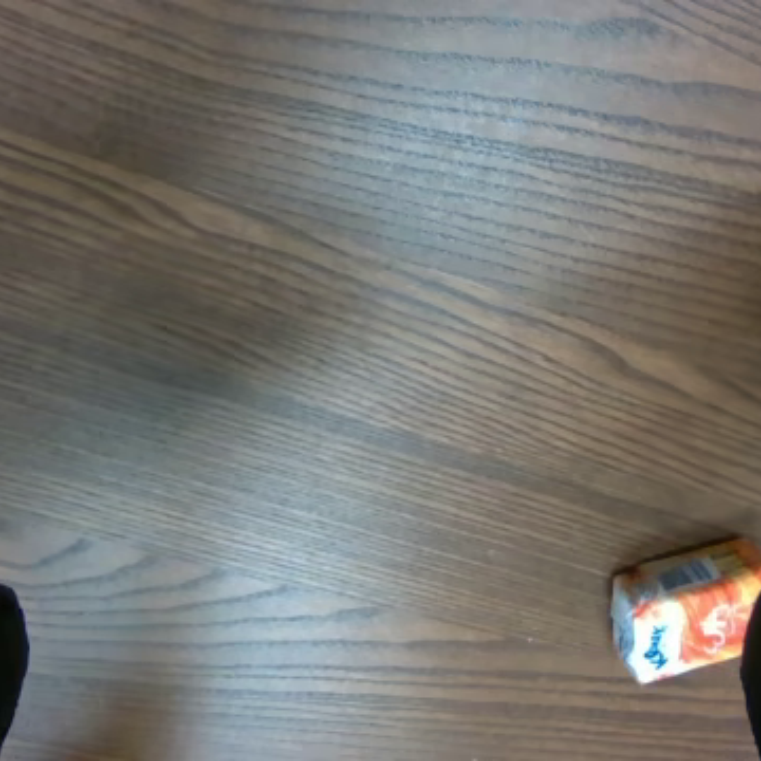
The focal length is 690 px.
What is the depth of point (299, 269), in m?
0.28
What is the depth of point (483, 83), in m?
0.27
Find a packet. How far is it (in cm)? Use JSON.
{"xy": [681, 603], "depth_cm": 32.2}
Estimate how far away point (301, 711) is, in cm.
35.4
